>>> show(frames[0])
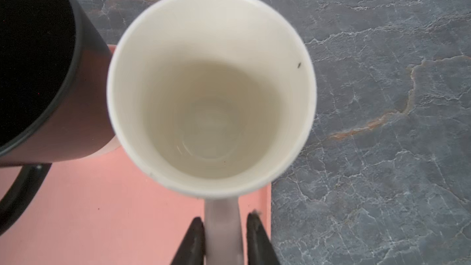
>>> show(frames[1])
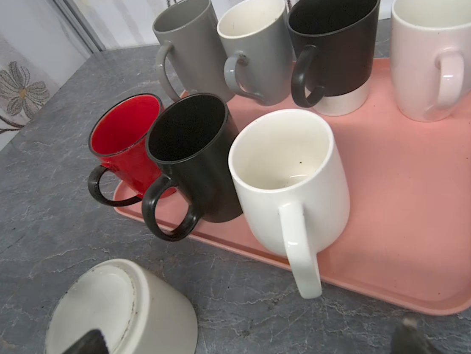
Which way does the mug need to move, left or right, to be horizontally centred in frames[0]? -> right
